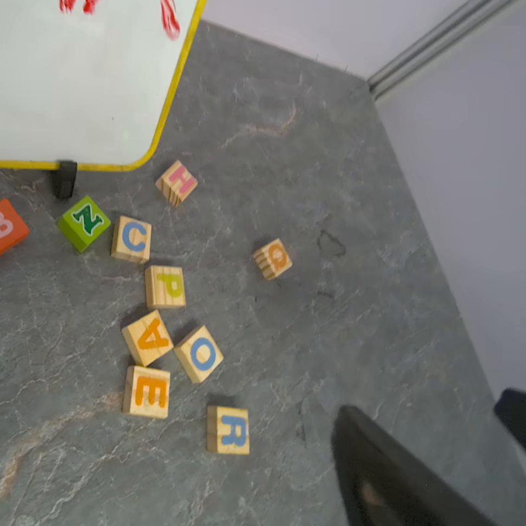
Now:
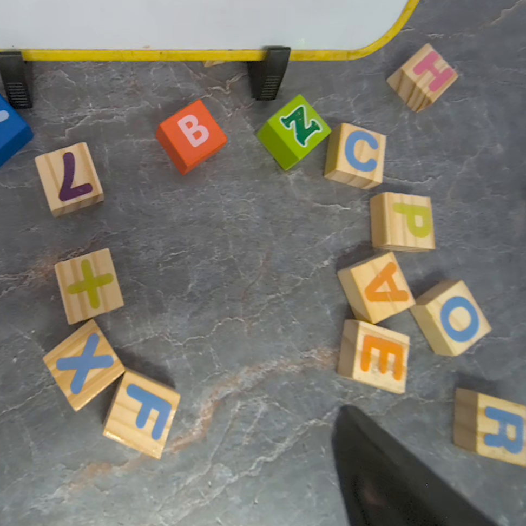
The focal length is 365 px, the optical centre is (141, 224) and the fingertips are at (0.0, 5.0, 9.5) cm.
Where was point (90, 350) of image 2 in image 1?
out of view
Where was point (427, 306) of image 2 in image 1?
[182, 347]
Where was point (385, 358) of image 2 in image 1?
[153, 392]
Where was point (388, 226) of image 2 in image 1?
[154, 290]
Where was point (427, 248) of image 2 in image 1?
[181, 304]
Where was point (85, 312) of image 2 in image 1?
out of view
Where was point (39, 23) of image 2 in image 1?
out of view
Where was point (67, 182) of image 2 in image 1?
out of view
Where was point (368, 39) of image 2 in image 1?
[133, 158]
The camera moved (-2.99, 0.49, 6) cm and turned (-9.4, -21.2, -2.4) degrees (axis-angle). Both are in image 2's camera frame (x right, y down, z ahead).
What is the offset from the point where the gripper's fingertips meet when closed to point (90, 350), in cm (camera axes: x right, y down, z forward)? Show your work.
In image 1: out of view, so can't triangulate
Depth ≈ 18.1 cm
Right of the camera ≈ -2.5 cm
Down from the camera ≈ 5.9 cm
From the fingertips = (right, down, depth) - fingertips = (-2.5, 5.9, 18.1) - (0.0, 5.0, 9.5) = (-2.5, 0.9, 8.6) cm
Between the fingers? no
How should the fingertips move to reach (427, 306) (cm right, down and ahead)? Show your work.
In image 1: (182, 347)
Lens distortion: small
Without the rotation = (182, 347) rotated by (9.4, 21.2, 2.4) degrees = (322, 297)
Disparity in x = 322 - 427 = -105 px
Pixels from centre = 322 - 141 = 181 px
Depth = (focal length · move right - pixels from centre · move ahead) / disparity = (365 · (-2.99) - 181 · 6) / (-105) = (-1091.35 - 1086) / (-105) = -2177.35 / (-105) = 20.7 cm
Right of the camera ≈ 16.2 cm
Down from the camera ≈ 4.4 cm
From the fingertips = (right, down, depth) - fingertips = (16.2, 4.4, 20.7) - (0.0, 5.0, 9.5) = (16.2, -0.6, 11.2) cm
Between the fingers? no
